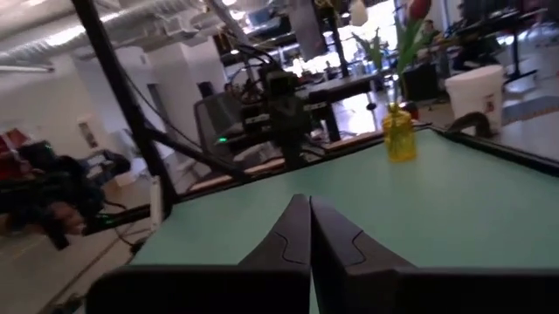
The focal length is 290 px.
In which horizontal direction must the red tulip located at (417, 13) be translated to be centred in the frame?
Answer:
left
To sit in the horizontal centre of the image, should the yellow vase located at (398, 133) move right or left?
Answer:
left
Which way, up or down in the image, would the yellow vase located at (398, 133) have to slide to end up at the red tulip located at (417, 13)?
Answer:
up
